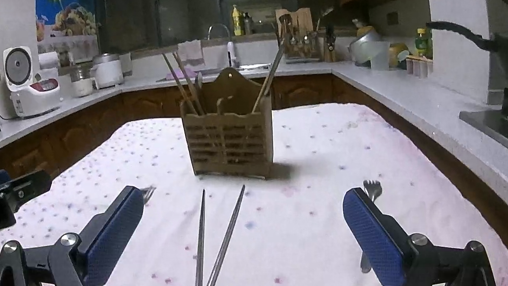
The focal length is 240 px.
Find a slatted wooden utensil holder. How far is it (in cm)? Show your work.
Pixel: (231, 140)
Opposite edges: (224, 69), (228, 174)
Span in the image = √((228 - 224)² + (174 - 69)²) = 105 px
Actual span ≈ 18.8 cm
Distance from the camera = focal length · actual span / span in the image = 240 · 18.8 / 105 = 43.0 cm
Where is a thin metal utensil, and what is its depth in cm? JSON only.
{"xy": [373, 186], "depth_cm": 32.3}
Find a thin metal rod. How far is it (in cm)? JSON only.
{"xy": [235, 213], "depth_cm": 32.1}
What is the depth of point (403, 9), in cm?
120.3
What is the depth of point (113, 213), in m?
0.081
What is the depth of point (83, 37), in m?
1.924
